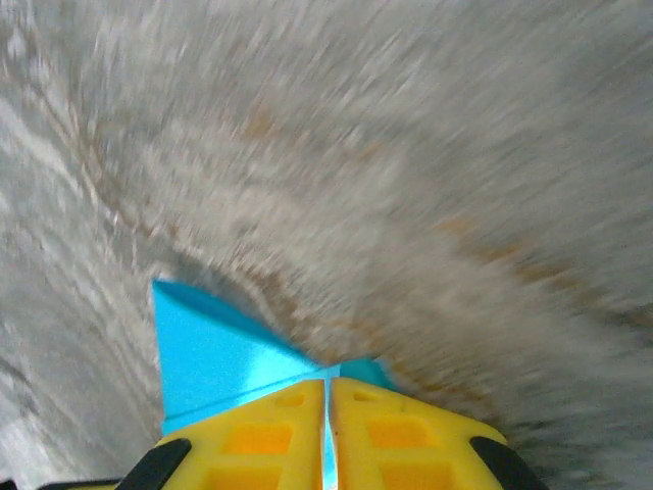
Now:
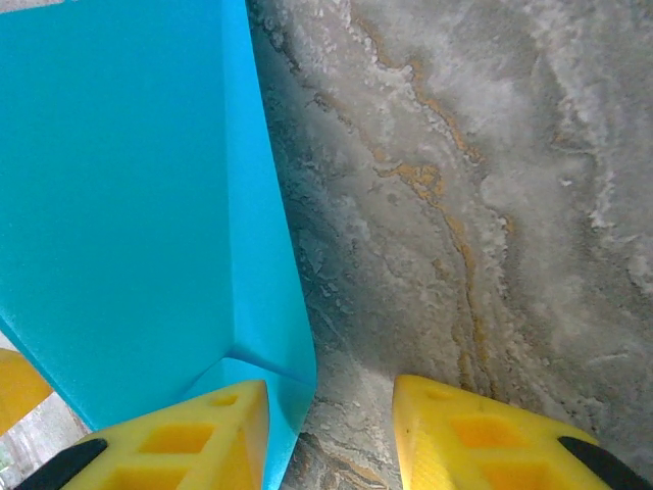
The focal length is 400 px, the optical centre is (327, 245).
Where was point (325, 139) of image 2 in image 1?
[71, 318]
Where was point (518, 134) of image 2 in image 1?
[103, 309]
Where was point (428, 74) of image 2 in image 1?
[78, 288]
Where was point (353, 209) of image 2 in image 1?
[89, 348]
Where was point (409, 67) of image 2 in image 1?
[74, 286]
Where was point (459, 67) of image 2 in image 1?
[83, 286]
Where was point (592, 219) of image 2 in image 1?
[129, 339]
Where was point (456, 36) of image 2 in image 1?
[77, 274]
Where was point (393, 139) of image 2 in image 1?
[83, 316]
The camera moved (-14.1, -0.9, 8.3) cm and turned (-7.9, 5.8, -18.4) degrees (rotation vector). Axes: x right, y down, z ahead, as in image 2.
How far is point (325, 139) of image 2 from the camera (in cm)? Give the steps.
Same point in image 1: (71, 318)
Lens distortion: small
With the camera's turn undone = (71, 318) rotated by (7.9, -5.8, 18.4) degrees = (9, 169)
Parallax in x = 9 - 325 = -316 px
Pixels from centre = 9 - 327 = -318 px
Depth = (focal length * move right - pixels from centre * move ahead) / parallax = (400 * (-14.1) - (-318) * 8.3) / (-316) = (-5640 - (-2639.4)) / (-316) = -3000.6 / (-316) = 9.5 cm
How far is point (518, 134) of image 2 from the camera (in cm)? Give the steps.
Same point in image 1: (103, 309)
Lens distortion: small
With the camera's turn undone = (103, 309) rotated by (7.9, -5.8, 18.4) degrees = (46, 171)
Parallax in x = 46 - 518 = -472 px
Pixels from centre = 46 - 327 = -281 px
Depth = (focal length * move right - pixels from centre * move ahead) / parallax = (400 * (-14.1) - (-281) * 8.3) / (-472) = (-5640 - (-2332.3)) / (-472) = -3307.7 / (-472) = 7.0 cm
